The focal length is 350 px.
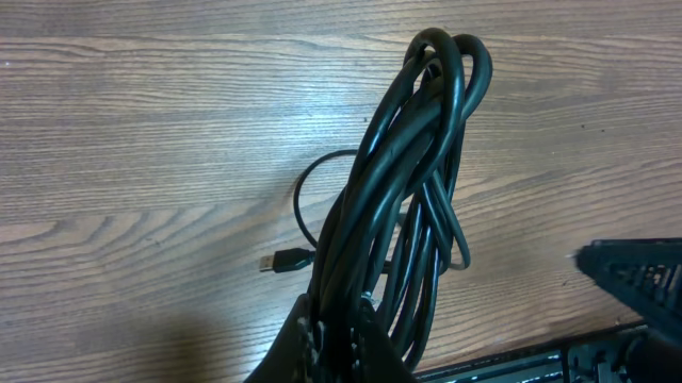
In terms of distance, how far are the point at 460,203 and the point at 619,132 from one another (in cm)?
24.5

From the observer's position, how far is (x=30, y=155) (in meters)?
0.298

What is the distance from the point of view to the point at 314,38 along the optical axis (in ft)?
1.156

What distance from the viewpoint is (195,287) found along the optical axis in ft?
1.073

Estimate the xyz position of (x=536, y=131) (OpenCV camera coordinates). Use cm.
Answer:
(23.2, -7.3, 41.2)

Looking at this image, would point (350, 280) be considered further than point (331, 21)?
No

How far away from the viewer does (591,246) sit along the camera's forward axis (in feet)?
0.710

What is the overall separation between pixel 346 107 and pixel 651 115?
413mm

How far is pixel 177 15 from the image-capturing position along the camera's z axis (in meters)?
0.324

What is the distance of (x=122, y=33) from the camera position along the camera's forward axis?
31.4 centimetres

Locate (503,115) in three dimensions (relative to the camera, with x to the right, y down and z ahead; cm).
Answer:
(18.8, -9.0, 40.1)

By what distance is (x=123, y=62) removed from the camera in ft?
1.030

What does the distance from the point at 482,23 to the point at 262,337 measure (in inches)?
16.44

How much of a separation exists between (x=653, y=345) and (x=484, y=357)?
17.7cm

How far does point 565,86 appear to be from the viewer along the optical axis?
0.421 metres

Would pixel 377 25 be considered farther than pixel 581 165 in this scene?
No

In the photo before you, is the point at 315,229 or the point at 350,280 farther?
the point at 315,229

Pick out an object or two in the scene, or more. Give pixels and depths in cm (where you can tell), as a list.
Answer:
- small plug (279,262): 34.4 cm
- coil (410,202)
